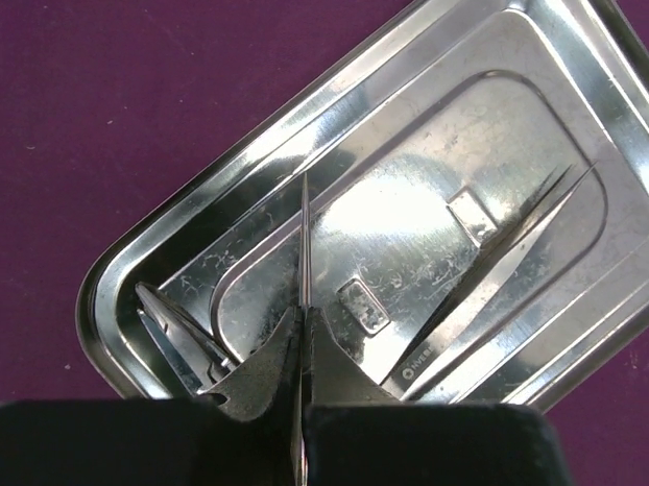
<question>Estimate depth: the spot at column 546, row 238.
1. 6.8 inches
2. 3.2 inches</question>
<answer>1.</answer>
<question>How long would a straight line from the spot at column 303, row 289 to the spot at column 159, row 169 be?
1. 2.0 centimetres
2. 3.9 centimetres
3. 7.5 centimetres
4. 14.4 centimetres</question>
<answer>3.</answer>
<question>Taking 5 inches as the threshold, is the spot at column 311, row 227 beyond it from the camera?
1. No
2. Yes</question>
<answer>2.</answer>
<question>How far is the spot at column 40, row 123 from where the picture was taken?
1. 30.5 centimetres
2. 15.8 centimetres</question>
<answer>2.</answer>
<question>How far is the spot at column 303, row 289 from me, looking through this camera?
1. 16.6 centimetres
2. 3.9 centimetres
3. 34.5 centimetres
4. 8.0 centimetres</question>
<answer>1.</answer>
